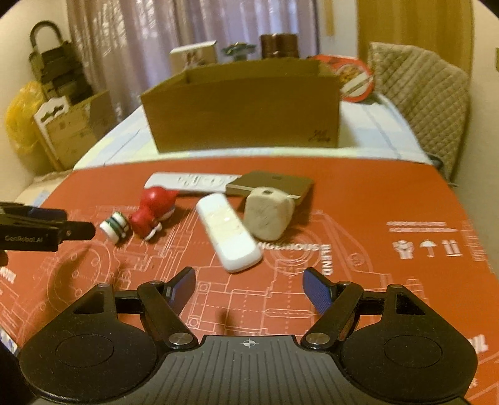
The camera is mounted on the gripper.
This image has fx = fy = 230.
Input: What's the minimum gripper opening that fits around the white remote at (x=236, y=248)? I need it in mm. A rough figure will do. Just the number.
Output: 37
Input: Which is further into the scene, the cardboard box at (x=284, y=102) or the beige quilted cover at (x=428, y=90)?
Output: beige quilted cover
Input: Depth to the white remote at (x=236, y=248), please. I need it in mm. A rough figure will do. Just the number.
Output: 220
